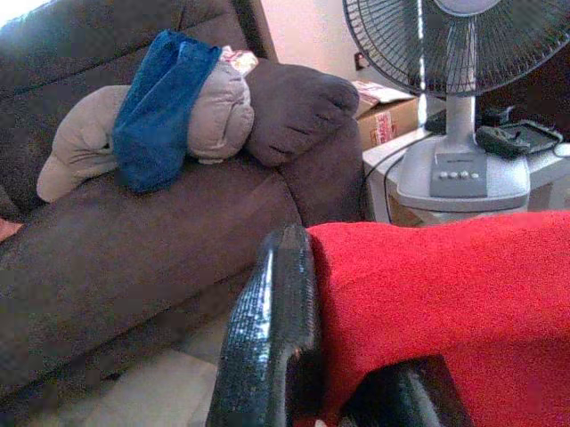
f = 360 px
(1) Tell me the distance from the viewpoint to the point at column 108, row 234.
[A] 140 cm [B] 75 cm
Solution: [B]
(2) Tell me the distance from the viewpoint to the point at column 82, row 49.
[A] 101 cm [B] 215 cm
Solution: [A]
(3) Tell me the distance from the viewpoint to the point at column 76, row 290.
[A] 71 cm [B] 42 cm
Solution: [A]
(4) Tell me the distance from the viewpoint to the point at column 117, row 129.
[A] 47 cm [B] 79 cm
Solution: [B]
(5) Tell me the distance from the viewpoint to the point at column 213, row 129.
[A] 79 cm [B] 56 cm [C] 40 cm
Solution: [A]
